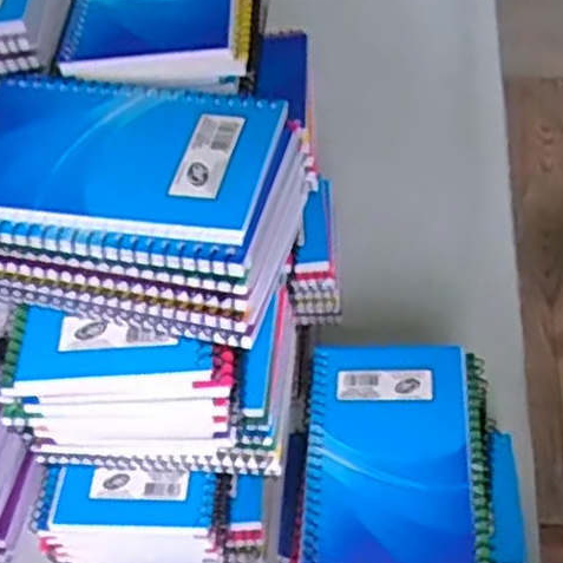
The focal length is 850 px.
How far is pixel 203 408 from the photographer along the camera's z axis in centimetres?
36.0

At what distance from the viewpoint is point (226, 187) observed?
325 mm

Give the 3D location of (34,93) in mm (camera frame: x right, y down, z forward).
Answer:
(-108, -82, 372)

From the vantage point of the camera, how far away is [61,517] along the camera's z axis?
1.393 feet

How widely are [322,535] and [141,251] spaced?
6.89 inches

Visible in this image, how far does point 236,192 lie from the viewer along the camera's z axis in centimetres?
32.2

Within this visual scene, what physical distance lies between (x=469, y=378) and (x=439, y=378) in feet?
0.052

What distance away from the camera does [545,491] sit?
1192 millimetres

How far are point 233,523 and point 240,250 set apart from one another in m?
0.221

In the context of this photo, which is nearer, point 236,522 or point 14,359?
point 14,359

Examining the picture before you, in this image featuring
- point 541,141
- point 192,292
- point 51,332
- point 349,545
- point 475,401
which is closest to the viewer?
point 192,292

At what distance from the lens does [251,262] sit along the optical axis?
1.059 feet

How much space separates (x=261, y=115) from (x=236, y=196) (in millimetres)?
52

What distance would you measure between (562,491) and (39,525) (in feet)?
3.061

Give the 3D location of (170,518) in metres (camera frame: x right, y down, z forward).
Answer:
(-0.056, 0.119, 0.424)

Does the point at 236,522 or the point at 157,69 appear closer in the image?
the point at 157,69

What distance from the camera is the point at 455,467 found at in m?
0.420

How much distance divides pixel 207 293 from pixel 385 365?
0.168 metres

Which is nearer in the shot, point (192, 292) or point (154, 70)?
point (192, 292)

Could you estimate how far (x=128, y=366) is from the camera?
1.138 ft

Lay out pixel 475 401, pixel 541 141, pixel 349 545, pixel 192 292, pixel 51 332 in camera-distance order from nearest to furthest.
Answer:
pixel 192 292
pixel 51 332
pixel 349 545
pixel 475 401
pixel 541 141

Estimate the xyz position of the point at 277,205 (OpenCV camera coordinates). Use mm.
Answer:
(-2, -32, 356)

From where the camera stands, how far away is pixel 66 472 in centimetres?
43.1
